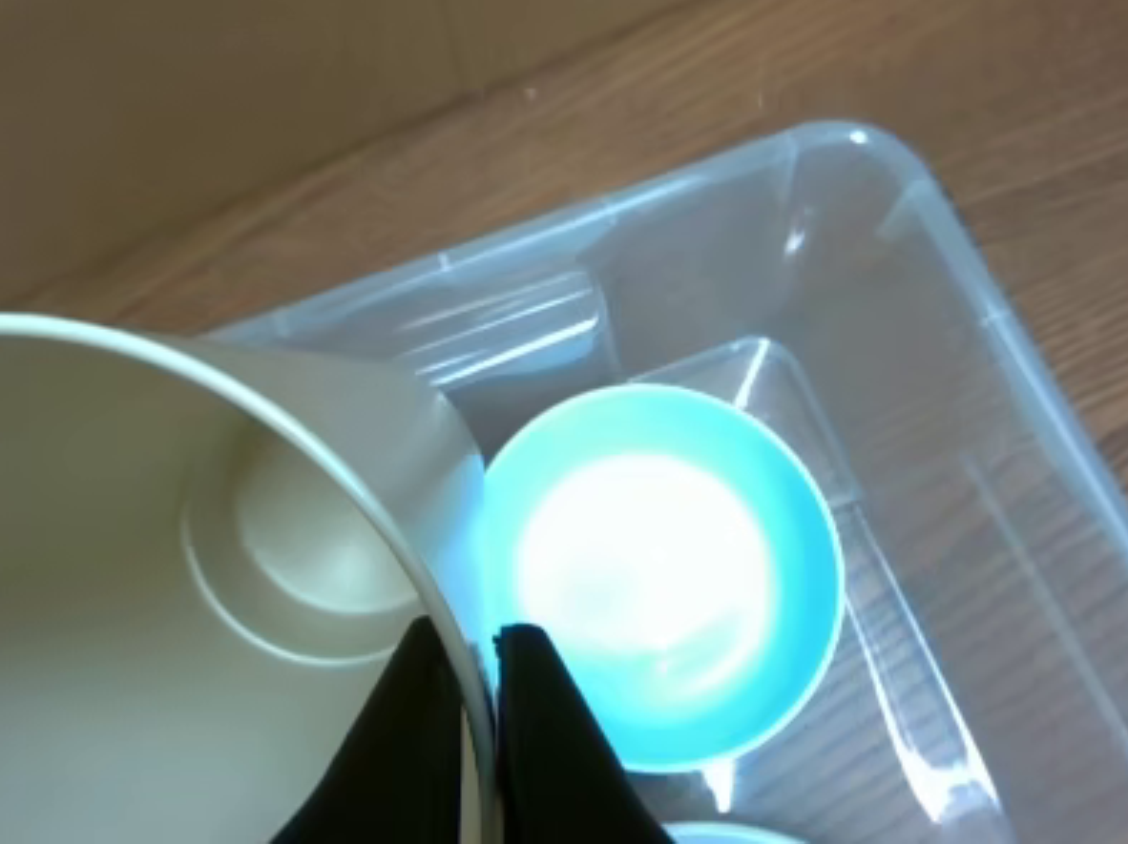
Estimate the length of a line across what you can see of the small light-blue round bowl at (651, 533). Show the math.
Physical size ≈ 12.1 cm
Edges: (536, 421), (800, 707)
Apparent size = √((800 - 536)² + (707 - 421)²) = 389 px
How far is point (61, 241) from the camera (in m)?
0.418
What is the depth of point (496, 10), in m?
0.403
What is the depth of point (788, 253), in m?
0.320
